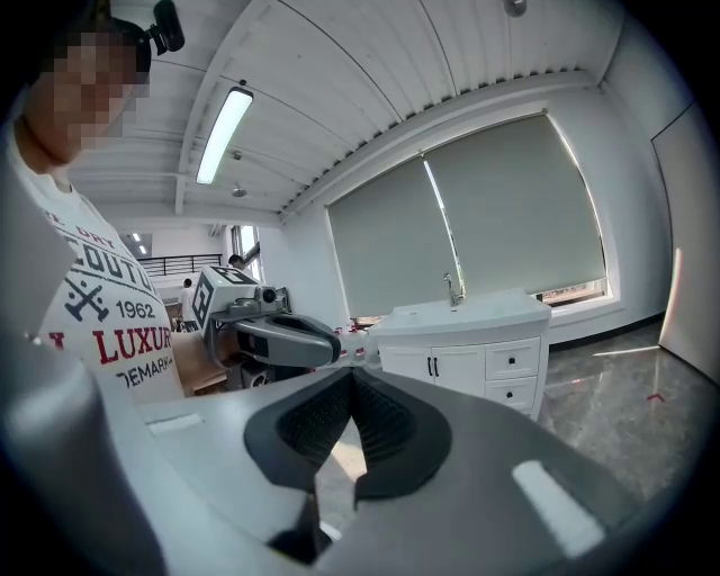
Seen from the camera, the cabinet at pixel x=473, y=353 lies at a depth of 79 cm.
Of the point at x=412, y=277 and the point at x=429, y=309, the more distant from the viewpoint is the point at x=412, y=277.
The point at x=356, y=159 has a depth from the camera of 205 cm.
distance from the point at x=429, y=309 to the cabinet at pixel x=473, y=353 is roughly 52 cm
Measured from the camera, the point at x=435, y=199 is 186 cm away.
